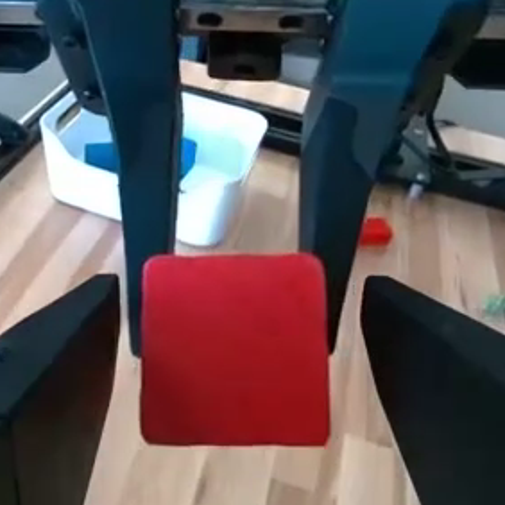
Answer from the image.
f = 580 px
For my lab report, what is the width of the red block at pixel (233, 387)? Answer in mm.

29

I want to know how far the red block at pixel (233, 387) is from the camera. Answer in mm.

89

